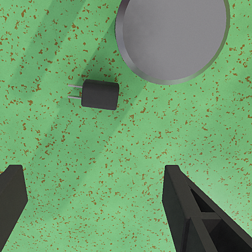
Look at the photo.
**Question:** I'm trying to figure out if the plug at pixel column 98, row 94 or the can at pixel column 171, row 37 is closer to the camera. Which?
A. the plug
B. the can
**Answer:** B

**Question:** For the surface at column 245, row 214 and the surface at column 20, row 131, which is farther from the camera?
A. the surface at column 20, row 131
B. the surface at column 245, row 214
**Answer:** B

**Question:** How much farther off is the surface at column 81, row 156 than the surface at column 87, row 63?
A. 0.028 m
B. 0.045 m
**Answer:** B

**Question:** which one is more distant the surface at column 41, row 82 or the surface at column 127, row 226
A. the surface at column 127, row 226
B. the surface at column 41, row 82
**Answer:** A

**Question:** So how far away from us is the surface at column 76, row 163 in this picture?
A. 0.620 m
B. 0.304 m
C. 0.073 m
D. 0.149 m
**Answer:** B

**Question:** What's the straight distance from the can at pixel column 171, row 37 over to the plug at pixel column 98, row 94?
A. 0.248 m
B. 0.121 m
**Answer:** B

